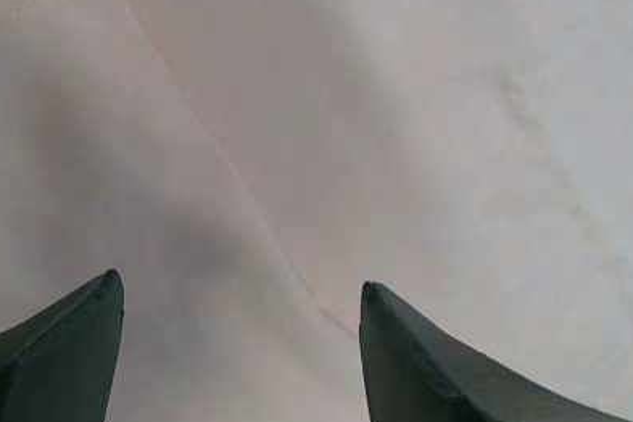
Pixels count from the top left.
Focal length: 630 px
The fingertips would come level with the pink cloth at pixel (252, 70) after a forward move of 9.7 cm.
